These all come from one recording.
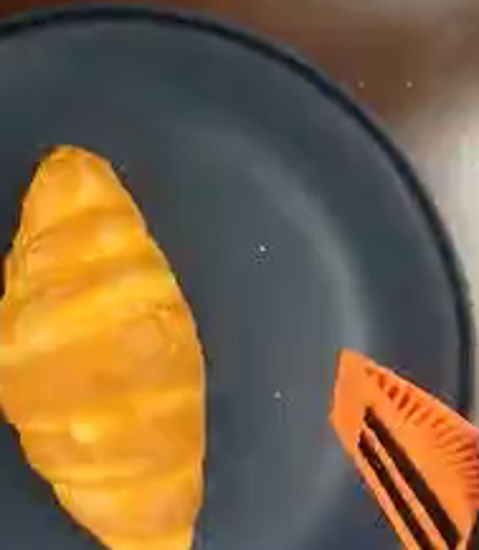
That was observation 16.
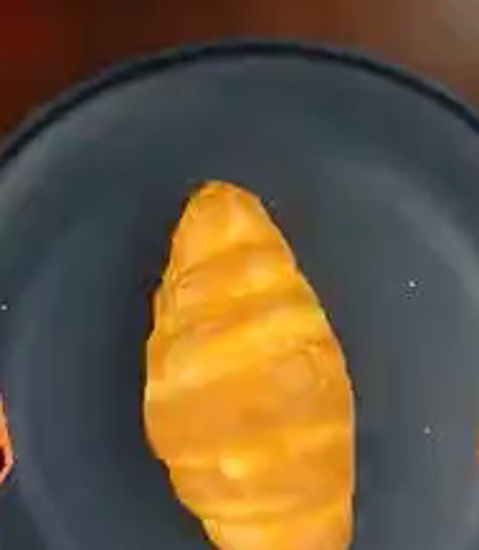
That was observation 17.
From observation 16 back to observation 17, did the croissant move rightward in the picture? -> Yes
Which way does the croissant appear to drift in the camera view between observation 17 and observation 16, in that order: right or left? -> Left
